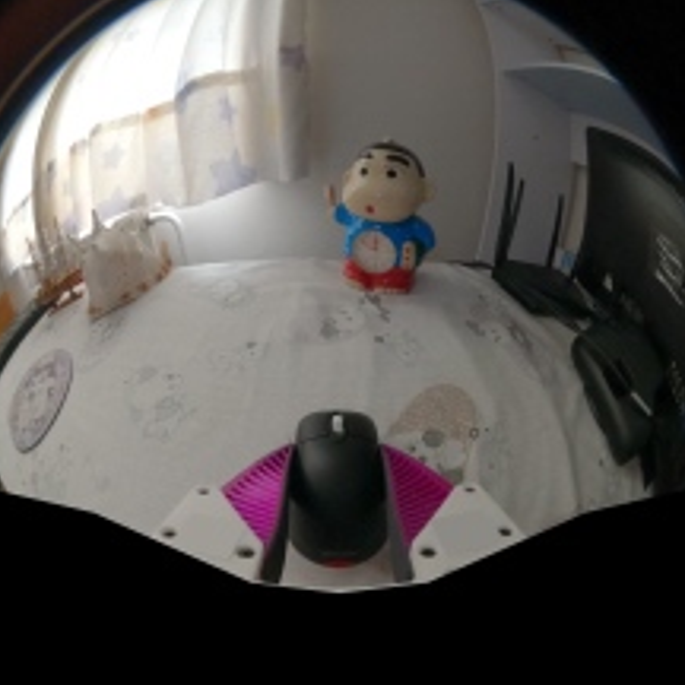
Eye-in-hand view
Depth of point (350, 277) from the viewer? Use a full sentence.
Seen from the camera, point (350, 277) lies at a depth of 42.4 cm.

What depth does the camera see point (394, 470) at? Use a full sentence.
The camera is separated from point (394, 470) by 12.3 cm.

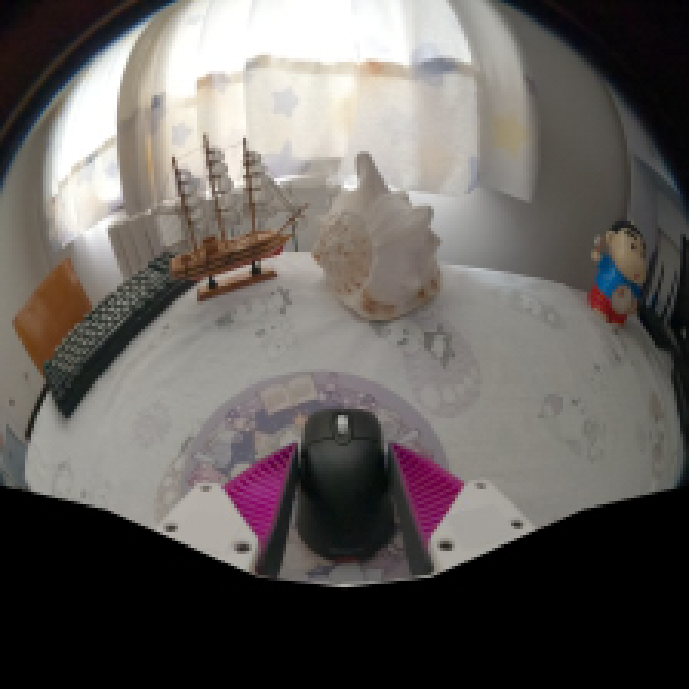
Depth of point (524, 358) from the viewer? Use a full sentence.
Seen from the camera, point (524, 358) lies at a depth of 28.2 cm.

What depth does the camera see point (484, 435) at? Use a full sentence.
The camera is separated from point (484, 435) by 21.6 cm.

